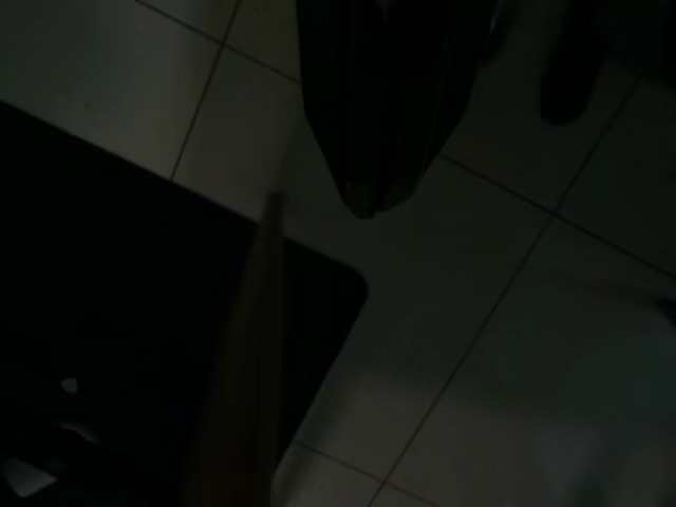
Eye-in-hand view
<question>How far away does the spot at pixel [154, 42] sit from the point where this was shot?</question>
<answer>Approximately 66.2 centimeters</answer>
<question>How far away does the spot at pixel [137, 168] sit from the point where this was shot?</question>
<answer>Approximately 71.8 centimeters</answer>
<question>How far away does the spot at pixel [558, 286] sit from the point where this was shot?</question>
<answer>Approximately 68.1 centimeters</answer>
<question>How far away does the spot at pixel [319, 249] sit from the point where this was shot?</question>
<answer>Approximately 71.2 centimeters</answer>
<question>How far away does the spot at pixel [512, 177] sit from the point where this was shot?</question>
<answer>Approximately 64.9 centimeters</answer>
<question>How far away does the spot at pixel [577, 484] sit from the point where this was shot?</question>
<answer>Approximately 82.1 centimeters</answer>
